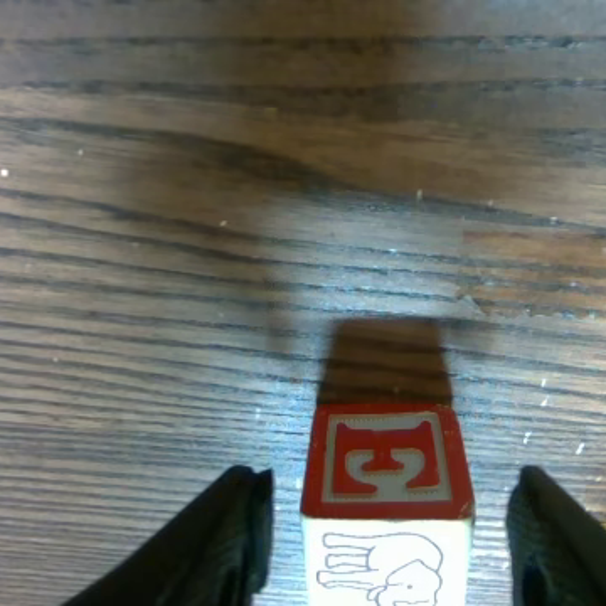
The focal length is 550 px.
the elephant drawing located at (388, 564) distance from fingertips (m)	0.01
